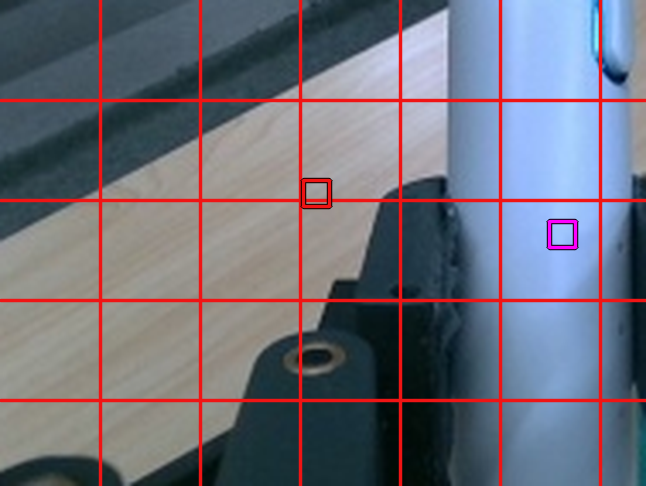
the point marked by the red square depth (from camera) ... 39.8 cm
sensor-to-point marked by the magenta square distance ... 8.7 cm
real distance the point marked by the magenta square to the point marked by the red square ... 31.4 cm
